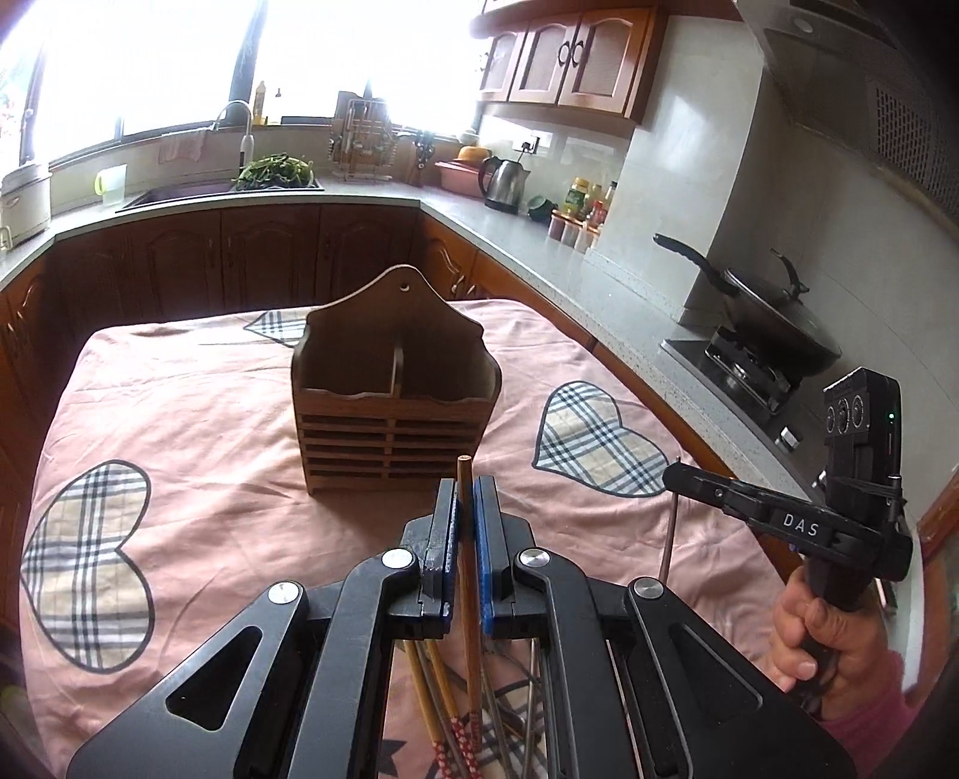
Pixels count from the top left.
To fit around the wooden utensil holder near (397, 380), the fingers should spread 5.8 inches.
Looking at the pan near (767, 314) and the kettle near (504, 190), what sits nearer the lens is the pan.
From the camera's viewpoint, the closer of the wooden utensil holder near (397, 380) and the pink cloth near (187, 401) is the wooden utensil holder.
